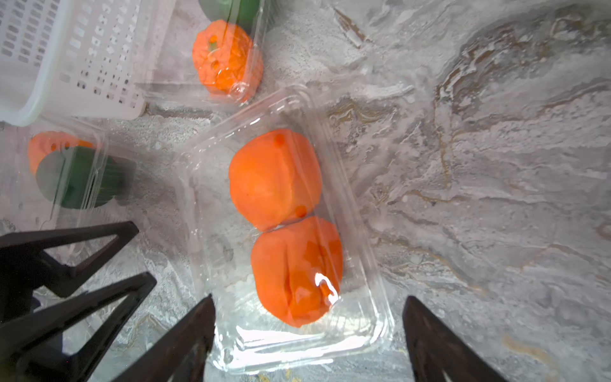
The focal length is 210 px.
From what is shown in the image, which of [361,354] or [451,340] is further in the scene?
[361,354]

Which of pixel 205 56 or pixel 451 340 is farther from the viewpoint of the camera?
pixel 205 56

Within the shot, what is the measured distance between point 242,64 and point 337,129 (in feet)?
0.345

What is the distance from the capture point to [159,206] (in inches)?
10.73

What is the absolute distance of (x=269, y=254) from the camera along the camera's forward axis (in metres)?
0.151

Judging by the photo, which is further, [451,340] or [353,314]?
[353,314]

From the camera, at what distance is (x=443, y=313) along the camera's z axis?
0.168 meters

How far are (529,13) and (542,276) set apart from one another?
0.183 meters

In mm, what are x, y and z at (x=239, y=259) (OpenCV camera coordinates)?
(-70, 72, 229)

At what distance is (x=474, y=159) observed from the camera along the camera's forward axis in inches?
6.63

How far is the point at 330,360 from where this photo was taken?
192 millimetres

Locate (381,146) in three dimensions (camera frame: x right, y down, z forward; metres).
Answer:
(0.068, -0.034, 0.191)

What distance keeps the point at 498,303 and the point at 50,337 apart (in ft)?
0.951

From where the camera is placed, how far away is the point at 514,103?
0.533 feet

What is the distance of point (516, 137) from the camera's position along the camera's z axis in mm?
161

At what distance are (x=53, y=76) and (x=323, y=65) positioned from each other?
9.53 inches

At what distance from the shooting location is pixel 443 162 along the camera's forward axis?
17.5 cm
